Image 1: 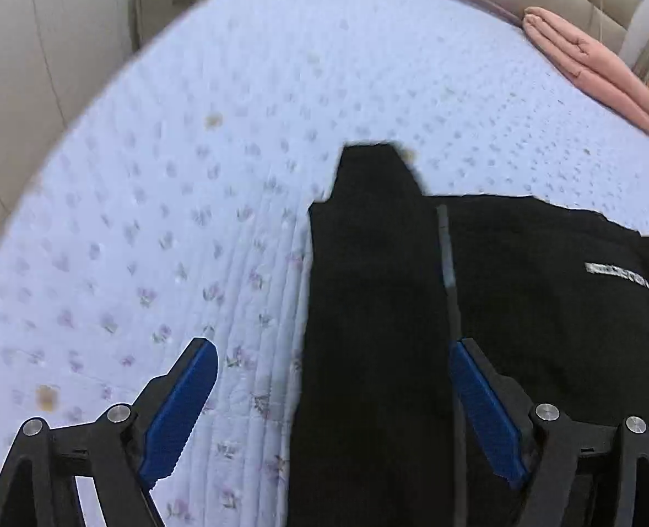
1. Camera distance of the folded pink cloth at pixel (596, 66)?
Its depth is about 74 centimeters.
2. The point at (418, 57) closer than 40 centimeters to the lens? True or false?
False.
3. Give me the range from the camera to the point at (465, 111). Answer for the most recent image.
The camera is 49 centimeters from the point at (465, 111).
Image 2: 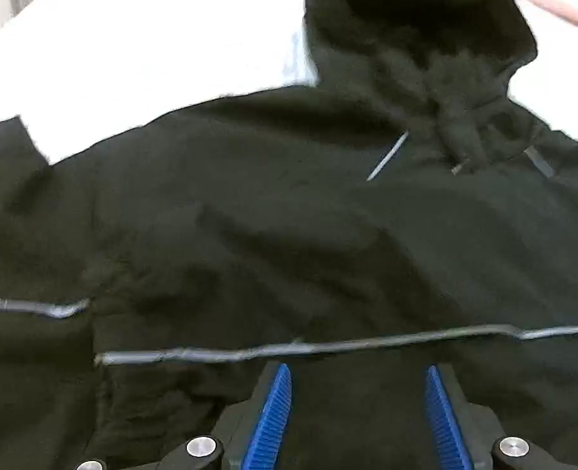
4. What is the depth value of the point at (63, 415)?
Maybe 13 centimeters.
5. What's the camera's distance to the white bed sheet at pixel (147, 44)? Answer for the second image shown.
The white bed sheet at pixel (147, 44) sits about 37 centimeters away.
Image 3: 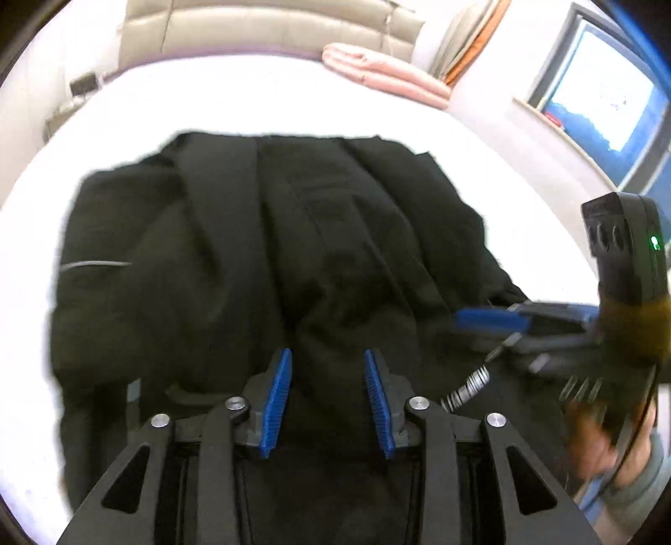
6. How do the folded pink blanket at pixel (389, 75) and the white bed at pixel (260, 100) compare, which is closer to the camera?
Going with the white bed.
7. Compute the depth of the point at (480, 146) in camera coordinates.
The depth is 90 centimeters.
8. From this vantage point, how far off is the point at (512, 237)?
The camera is 47 centimeters from the point at (512, 237).
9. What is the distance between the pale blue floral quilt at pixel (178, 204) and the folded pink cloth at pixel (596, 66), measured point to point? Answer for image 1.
Estimated: 131 centimeters.
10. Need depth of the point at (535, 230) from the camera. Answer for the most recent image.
It's roughly 57 centimeters from the lens.
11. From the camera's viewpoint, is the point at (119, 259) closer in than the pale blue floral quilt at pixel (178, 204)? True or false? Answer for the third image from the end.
True.
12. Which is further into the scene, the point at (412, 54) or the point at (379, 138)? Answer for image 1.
I think the point at (412, 54).
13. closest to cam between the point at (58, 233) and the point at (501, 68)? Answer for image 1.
The point at (58, 233) is closest.
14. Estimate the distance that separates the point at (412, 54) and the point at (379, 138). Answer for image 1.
roughly 33 centimeters
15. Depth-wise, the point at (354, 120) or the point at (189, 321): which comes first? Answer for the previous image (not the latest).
Pretty sure it's the point at (189, 321).
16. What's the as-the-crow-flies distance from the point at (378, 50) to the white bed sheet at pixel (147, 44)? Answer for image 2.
Roughly 24 centimeters in a straight line.
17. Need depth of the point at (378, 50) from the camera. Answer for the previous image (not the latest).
About 30 centimeters from the camera.
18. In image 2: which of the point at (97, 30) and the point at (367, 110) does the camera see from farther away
I think the point at (97, 30).
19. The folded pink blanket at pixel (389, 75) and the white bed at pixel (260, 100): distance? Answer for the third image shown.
It comes to 79 centimeters.
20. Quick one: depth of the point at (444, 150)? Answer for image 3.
It's about 65 centimeters away.
